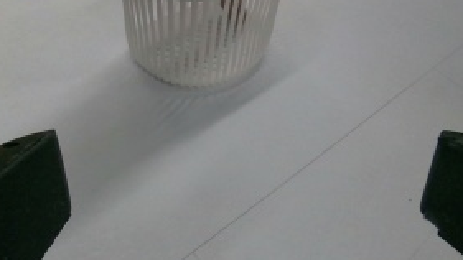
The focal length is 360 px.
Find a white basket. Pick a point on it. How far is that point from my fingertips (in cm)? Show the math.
Where the fingertips would meet: at (238, 160), depth ≈ 10.8 cm
White basket: at (200, 22), depth ≈ 23.3 cm
Ahead = object depth − fingertip depth = 23.3 − 10.8 = 12.5 cm
Right of the fingertips ≈ -1.9 cm
Down from the fingertips ≈ -9.6 cm
Total distance = √(ahead² + right² + down²) = √(12.5² + (-1.9)² + (-9.6)²) = 15.9 cm
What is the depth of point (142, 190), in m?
0.235
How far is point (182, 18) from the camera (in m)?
0.229
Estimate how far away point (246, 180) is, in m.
0.250
